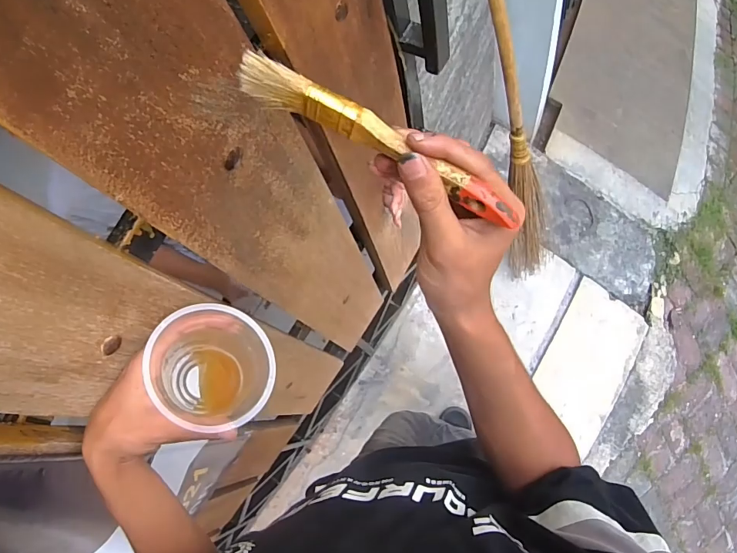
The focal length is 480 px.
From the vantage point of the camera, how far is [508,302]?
146.3 cm

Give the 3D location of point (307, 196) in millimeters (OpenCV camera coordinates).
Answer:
(-61, -82, 477)

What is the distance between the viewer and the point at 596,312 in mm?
1480

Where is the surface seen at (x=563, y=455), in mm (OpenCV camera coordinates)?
(178, 151, 368)

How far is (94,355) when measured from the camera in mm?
298

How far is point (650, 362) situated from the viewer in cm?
145.5

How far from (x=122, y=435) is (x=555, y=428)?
1.150ft

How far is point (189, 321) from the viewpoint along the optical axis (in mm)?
328

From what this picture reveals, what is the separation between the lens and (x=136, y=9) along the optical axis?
0.630 feet

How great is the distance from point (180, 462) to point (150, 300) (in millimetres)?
331

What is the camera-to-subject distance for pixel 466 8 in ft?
2.83

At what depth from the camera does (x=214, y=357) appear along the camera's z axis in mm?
387

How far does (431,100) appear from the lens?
2.815 ft

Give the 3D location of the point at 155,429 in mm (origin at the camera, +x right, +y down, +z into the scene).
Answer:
(-151, 114, 309)
